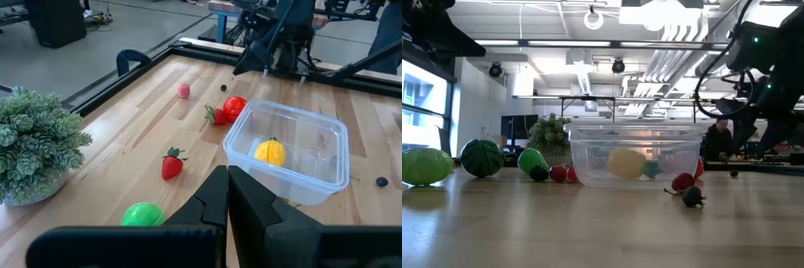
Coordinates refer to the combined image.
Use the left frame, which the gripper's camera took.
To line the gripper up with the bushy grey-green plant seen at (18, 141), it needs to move 213 mm left.
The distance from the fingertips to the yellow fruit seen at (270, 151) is 275 mm.
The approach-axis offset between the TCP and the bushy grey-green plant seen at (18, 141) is 138 mm.
